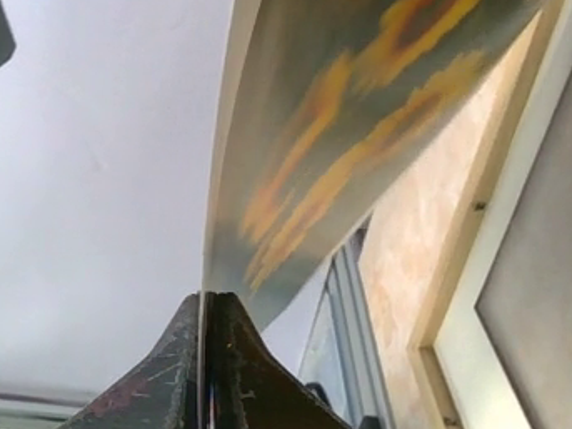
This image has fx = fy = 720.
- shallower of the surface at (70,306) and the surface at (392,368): The surface at (392,368).
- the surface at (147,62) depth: 0.59 m.
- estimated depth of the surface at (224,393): 0.09 m.
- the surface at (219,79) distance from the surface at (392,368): 0.27 m.
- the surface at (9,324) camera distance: 0.75 m.
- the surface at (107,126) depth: 0.62 m.
